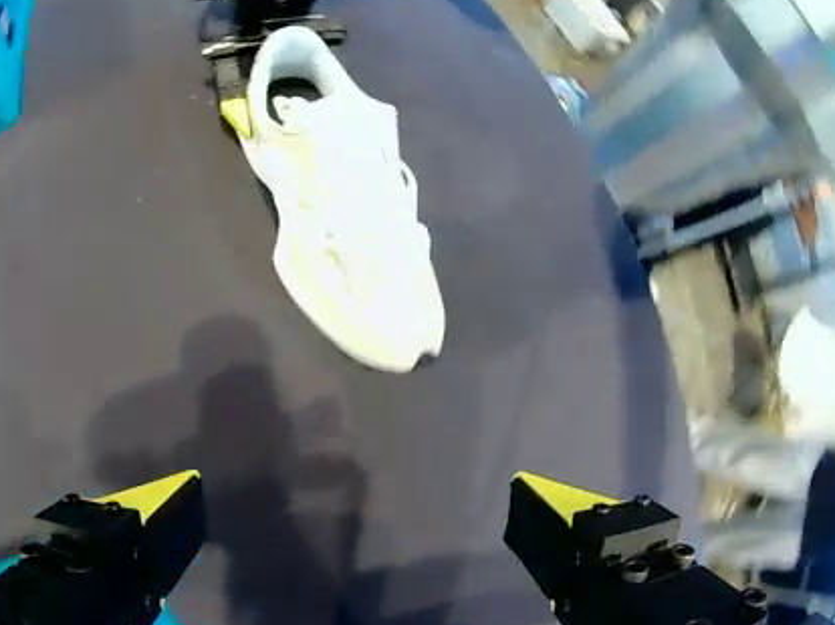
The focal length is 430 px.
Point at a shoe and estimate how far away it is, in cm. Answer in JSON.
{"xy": [319, 142], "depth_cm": 26.5}
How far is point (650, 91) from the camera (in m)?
0.567
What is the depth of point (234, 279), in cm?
34.3
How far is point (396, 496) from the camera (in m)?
0.344
